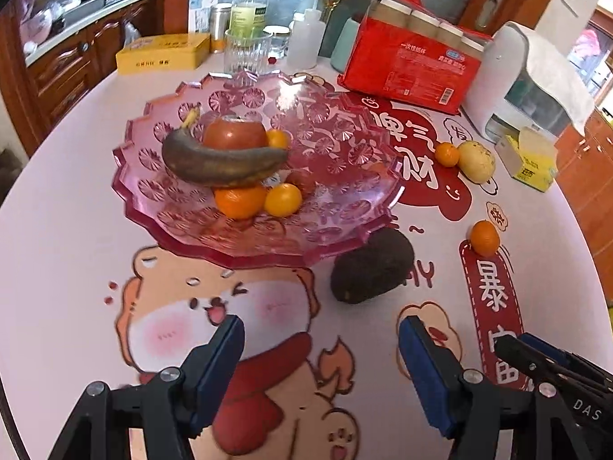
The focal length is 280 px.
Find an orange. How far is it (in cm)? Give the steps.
Pixel: (235, 203)
Edge pixels: (216, 205), (264, 201)
Size in the image = √((264 - 216)² + (205 - 201)²) = 48 px
Actual size ≈ 4.4 cm
Distance from the camera = focal length × actual size / size in the image = 280 × 4.4 / 48 = 25.7 cm
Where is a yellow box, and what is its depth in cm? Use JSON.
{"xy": [173, 50], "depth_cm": 35.8}
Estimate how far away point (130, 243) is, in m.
0.22
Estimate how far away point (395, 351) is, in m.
0.23
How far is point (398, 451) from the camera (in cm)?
18.5
